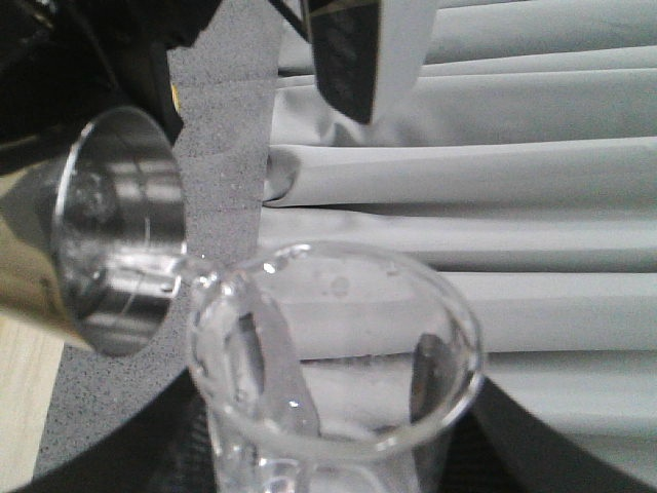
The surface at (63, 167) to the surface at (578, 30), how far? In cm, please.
74.1 centimetres
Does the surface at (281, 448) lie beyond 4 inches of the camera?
no
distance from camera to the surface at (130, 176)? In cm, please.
11.7 centimetres
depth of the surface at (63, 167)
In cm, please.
9.0 centimetres
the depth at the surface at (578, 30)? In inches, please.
26.5 inches
